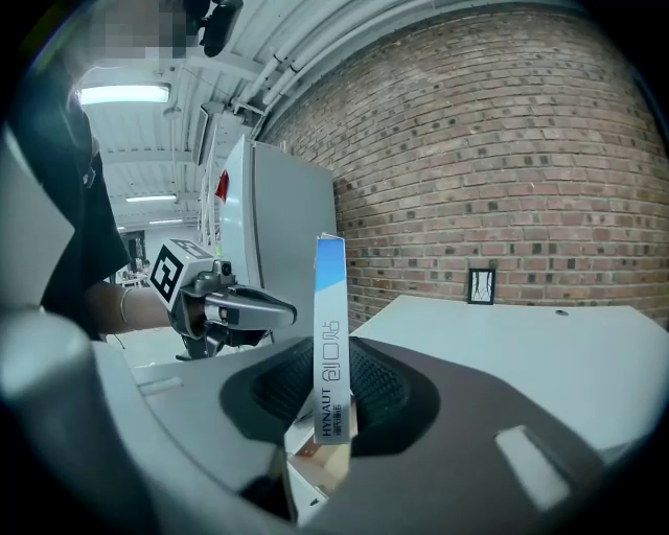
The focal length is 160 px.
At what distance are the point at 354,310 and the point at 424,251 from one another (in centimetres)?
58.7

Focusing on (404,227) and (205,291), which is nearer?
(205,291)

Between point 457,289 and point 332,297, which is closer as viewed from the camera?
point 332,297

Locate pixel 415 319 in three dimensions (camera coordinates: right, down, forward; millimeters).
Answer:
(306, 208, 533)

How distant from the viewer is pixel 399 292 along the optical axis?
803mm

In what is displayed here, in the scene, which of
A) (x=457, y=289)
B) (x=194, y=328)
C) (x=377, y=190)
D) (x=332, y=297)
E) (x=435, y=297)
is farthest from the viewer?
(x=377, y=190)

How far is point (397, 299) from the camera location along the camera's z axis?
743 millimetres

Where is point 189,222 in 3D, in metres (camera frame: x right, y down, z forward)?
(-4.380, -1.265, 3.751)

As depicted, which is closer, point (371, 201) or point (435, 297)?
point (435, 297)

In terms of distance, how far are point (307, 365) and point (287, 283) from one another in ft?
2.107

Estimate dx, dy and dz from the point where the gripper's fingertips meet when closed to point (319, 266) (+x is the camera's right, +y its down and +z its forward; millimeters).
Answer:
(-4, -50, 11)

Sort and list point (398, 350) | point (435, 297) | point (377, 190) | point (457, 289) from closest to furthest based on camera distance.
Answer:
1. point (398, 350)
2. point (457, 289)
3. point (435, 297)
4. point (377, 190)

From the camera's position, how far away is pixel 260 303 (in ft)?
0.548

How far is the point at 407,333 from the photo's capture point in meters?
0.453

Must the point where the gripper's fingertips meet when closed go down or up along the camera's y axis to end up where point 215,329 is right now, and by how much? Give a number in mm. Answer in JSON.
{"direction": "down", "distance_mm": 32}

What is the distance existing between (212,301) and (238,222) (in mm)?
534

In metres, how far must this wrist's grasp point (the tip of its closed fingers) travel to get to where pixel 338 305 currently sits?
0.026

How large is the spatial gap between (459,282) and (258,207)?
0.919 metres

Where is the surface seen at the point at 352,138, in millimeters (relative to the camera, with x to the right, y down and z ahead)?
(122, -793, 844)

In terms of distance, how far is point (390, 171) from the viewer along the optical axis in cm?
73.5

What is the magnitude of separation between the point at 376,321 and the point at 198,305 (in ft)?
1.807

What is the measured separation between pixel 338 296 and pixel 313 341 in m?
0.036

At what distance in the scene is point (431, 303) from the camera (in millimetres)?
638

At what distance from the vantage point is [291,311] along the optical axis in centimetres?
17.1

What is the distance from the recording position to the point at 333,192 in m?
1.015

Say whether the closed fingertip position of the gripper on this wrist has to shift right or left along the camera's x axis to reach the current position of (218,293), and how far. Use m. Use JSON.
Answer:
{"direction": "left", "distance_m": 0.130}

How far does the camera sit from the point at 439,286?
659mm
